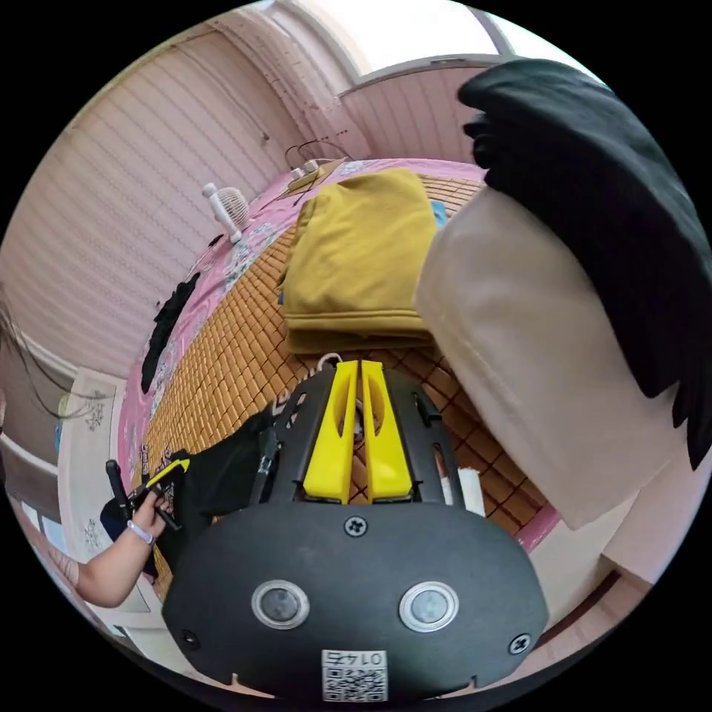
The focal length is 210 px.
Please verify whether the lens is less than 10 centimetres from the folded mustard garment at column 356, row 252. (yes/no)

No.

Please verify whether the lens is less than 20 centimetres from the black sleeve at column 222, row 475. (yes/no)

No.

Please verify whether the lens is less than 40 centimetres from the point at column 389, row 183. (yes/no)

Yes.

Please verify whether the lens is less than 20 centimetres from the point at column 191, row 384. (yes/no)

No.

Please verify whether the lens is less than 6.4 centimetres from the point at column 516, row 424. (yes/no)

No.

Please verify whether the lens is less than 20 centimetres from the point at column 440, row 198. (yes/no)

No.

